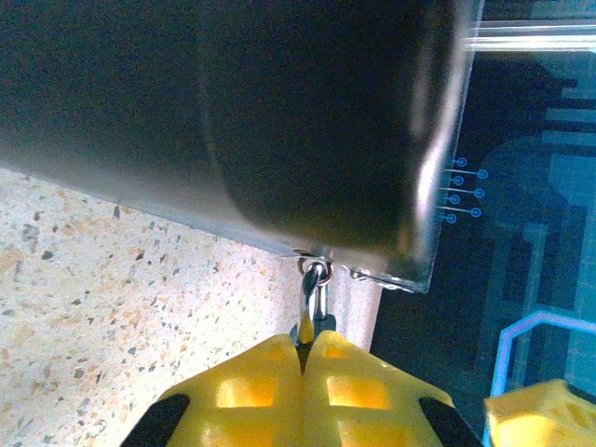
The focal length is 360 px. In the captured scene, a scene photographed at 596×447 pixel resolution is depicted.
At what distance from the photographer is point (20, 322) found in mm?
73

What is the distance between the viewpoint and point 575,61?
0.65 m

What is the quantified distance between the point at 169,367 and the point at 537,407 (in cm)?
13.9

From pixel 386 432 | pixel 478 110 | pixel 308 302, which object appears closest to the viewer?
pixel 386 432

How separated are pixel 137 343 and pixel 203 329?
0.03 m

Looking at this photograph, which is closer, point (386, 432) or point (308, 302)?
point (386, 432)

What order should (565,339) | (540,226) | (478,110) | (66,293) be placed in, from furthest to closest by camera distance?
(478,110)
(540,226)
(565,339)
(66,293)

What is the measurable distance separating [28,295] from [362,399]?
0.07 m

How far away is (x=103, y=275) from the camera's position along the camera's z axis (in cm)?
9.0

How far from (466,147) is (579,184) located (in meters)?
0.19

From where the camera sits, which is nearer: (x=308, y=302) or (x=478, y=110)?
(x=308, y=302)

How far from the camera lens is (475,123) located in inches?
27.14

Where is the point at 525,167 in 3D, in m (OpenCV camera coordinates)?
(0.409, -0.100, 0.645)

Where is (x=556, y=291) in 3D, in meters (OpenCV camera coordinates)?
(0.426, 0.112, 0.591)

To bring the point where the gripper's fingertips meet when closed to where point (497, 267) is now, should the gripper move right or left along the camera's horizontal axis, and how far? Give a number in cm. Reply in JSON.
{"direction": "right", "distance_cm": 34.7}

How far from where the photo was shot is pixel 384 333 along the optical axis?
667mm

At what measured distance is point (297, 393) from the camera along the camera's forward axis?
0.06m

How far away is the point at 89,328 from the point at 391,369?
7.2cm

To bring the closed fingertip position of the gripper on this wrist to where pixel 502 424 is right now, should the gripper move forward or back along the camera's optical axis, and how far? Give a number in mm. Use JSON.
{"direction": "forward", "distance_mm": 47}

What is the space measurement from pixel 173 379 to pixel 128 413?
0.76 inches

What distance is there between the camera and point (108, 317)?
0.09m

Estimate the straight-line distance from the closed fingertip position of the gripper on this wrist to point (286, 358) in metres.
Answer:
0.02

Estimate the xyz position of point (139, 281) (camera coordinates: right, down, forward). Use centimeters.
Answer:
(-4.5, 1.7, 10.2)

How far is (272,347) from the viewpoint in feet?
0.27

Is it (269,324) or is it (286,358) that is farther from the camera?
(269,324)

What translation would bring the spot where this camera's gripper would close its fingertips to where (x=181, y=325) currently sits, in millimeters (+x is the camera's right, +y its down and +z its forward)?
(-41, 1, 30)

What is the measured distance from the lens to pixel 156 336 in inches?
4.44
